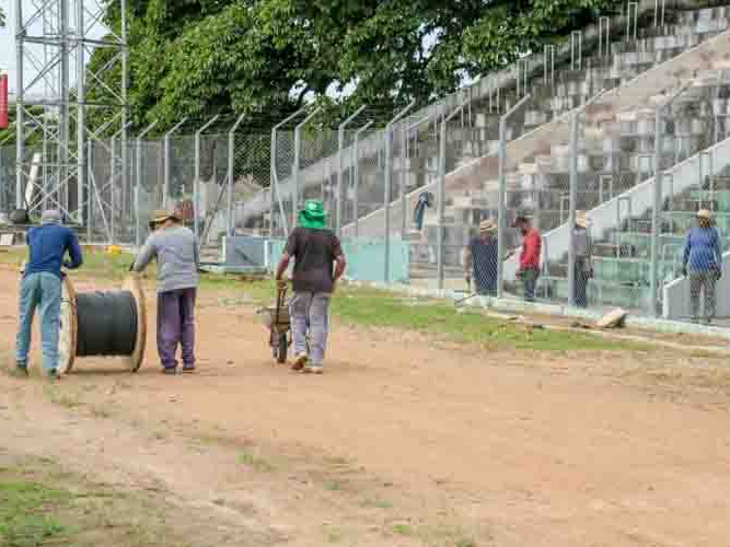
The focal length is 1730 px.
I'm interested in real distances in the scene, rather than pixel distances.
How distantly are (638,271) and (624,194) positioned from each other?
265cm

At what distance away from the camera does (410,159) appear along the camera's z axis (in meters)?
38.0

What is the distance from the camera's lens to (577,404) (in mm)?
16102

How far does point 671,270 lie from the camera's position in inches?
1026

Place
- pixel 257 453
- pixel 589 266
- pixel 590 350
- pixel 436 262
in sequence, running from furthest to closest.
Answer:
pixel 436 262 > pixel 589 266 > pixel 590 350 > pixel 257 453

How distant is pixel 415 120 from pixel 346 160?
2429mm

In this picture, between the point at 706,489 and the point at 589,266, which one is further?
the point at 589,266

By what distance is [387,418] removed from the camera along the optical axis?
14699mm

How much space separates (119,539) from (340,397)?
6.52 metres

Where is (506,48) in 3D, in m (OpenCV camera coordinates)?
(3.35, -5.34, 41.10)

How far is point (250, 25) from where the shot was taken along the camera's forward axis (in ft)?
155

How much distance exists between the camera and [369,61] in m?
43.6

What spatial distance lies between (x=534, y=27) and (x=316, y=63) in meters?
7.38

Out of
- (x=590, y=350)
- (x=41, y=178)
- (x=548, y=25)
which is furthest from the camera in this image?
(x=41, y=178)

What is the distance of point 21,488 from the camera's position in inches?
440

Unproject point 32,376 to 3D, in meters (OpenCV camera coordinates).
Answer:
(-3.35, 1.04, 17.38)

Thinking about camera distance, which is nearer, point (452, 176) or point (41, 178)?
point (452, 176)

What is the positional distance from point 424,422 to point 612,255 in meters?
14.5

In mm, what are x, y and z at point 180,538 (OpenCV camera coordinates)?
(-1044, 1499, 9754)

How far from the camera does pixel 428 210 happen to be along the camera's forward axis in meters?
36.7

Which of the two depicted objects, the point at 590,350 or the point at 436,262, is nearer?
the point at 590,350

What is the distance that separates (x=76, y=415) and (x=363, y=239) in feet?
61.9

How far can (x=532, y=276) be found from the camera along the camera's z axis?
91.1 feet
